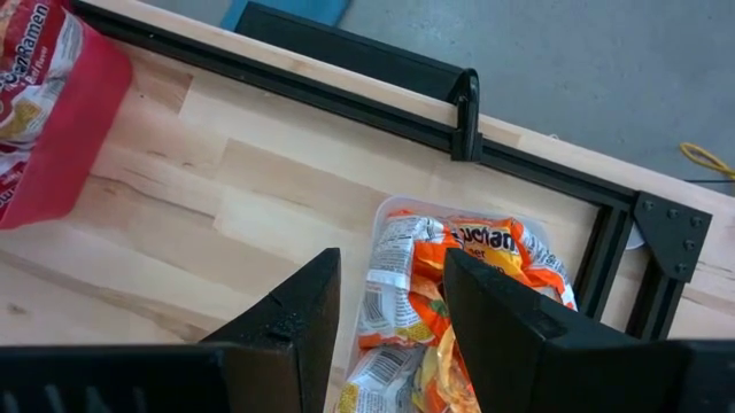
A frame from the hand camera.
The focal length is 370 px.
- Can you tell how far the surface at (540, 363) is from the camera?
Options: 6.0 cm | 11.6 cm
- 6.0 cm
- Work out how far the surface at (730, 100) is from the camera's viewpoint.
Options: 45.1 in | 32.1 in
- 45.1 in
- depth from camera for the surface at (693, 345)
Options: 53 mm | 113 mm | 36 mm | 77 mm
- 36 mm
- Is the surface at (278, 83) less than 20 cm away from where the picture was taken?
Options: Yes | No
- No
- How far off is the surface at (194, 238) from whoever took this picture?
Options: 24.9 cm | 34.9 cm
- 34.9 cm
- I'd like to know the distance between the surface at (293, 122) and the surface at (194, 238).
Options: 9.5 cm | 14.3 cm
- 14.3 cm
